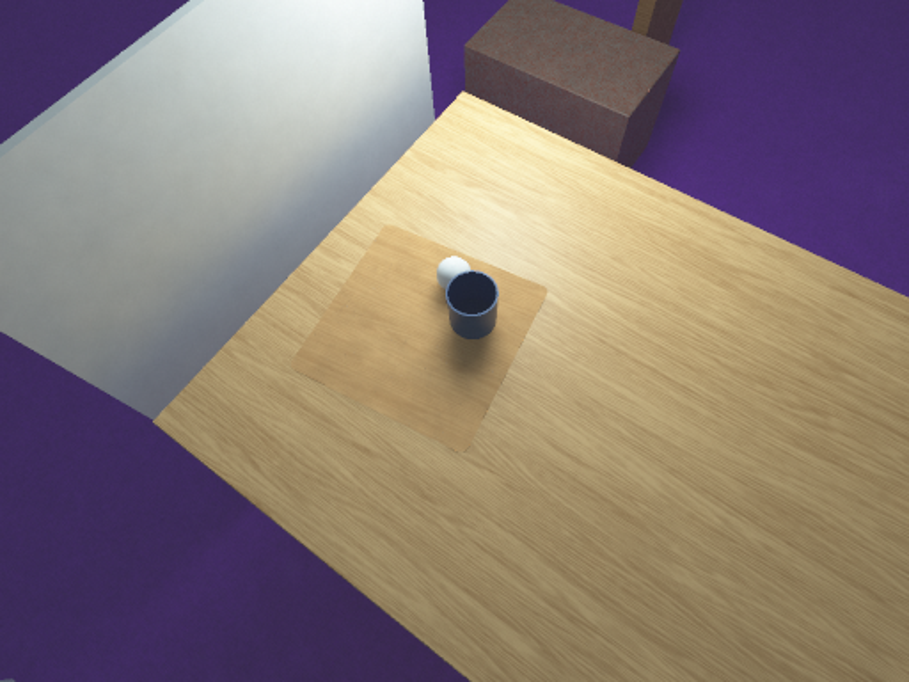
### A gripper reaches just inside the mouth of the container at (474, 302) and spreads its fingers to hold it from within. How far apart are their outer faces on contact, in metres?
0.094 m

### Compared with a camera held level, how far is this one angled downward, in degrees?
64 deg

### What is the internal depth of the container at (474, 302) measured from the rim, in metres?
0.100 m

